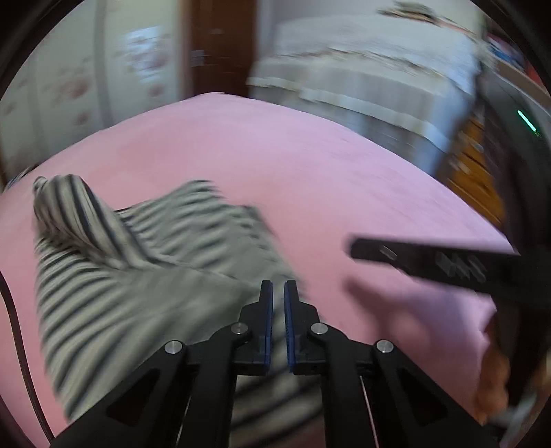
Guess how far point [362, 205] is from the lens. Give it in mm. 211 mm
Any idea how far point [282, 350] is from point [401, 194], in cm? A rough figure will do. 23 cm
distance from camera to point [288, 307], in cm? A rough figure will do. 9 cm
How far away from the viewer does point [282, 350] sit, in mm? 111 mm
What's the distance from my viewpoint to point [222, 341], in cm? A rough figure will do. 7 cm
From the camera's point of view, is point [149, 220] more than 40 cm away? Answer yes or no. no
